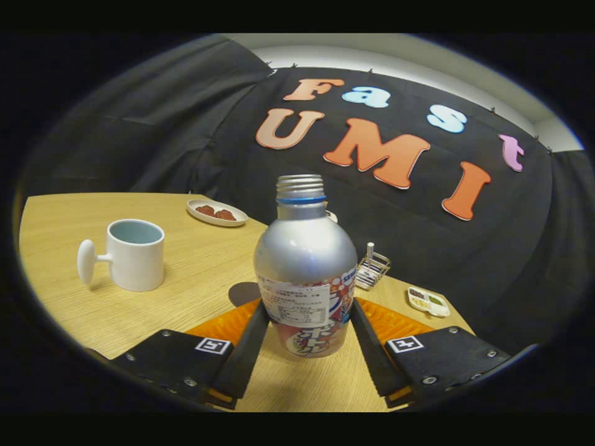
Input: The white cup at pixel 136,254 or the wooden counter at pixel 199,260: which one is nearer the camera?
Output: white cup
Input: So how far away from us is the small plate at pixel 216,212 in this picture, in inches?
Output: 25.2
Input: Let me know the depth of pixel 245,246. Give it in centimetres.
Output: 53.1
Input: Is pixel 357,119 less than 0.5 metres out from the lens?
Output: no
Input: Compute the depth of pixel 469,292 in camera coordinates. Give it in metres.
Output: 0.661
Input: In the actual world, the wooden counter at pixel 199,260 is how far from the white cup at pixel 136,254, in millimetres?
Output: 194
